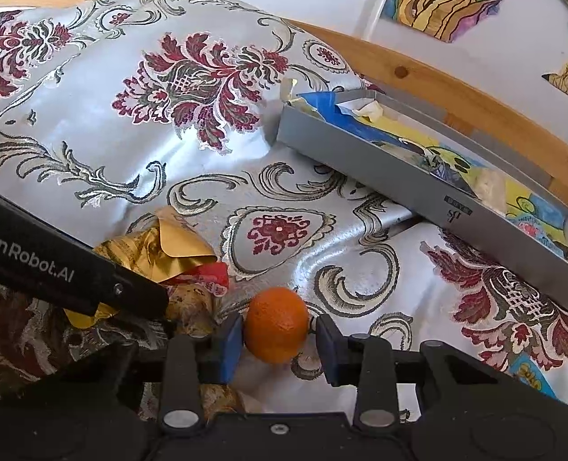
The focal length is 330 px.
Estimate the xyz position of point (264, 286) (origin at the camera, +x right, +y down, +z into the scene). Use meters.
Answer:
(-0.011, 0.031, 0.184)

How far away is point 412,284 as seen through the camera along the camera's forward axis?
0.649 feet

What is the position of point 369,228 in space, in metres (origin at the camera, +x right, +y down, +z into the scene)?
(0.059, -0.002, 0.227)

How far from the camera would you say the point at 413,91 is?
440 mm

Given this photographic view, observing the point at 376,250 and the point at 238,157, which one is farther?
the point at 238,157

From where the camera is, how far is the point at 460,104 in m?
0.41

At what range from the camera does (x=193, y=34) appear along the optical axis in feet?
1.07

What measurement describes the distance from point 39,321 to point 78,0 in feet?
1.72

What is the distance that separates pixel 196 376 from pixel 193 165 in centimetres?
22.5

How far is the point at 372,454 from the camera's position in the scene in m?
0.04

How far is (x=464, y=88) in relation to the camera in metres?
0.40

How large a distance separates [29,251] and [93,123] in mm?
200

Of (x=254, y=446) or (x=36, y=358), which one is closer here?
(x=254, y=446)

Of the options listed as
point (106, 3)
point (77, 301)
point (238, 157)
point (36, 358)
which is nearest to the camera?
point (77, 301)

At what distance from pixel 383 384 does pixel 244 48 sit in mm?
375

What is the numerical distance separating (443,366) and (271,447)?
50mm

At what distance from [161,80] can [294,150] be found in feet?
0.49

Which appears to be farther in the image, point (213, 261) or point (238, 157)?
point (238, 157)

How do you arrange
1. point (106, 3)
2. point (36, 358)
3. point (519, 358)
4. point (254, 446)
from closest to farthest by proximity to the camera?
point (254, 446) < point (36, 358) < point (519, 358) < point (106, 3)

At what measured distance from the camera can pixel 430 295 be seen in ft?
0.64

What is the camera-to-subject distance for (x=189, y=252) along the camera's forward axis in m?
0.17

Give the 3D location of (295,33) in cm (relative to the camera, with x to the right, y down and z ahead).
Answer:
(1.5, -26.0, 38.6)

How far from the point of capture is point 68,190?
190 mm
